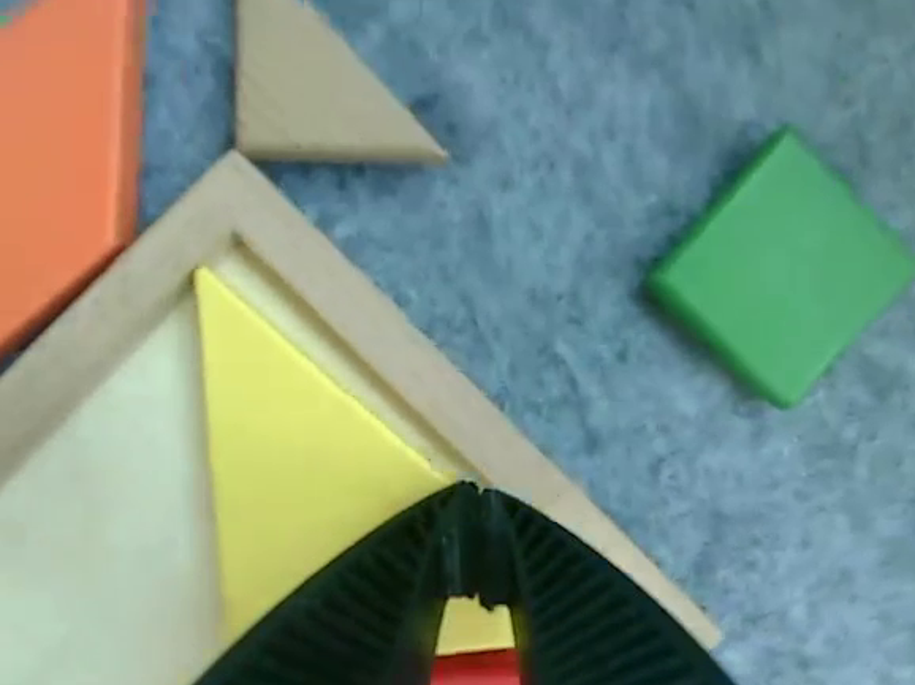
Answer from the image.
The width of the green square located at x=784, y=287 is 3.6 cm.
The distance of the green square located at x=784, y=287 from the yellow triangle located at x=303, y=450 is about 8.6 cm.
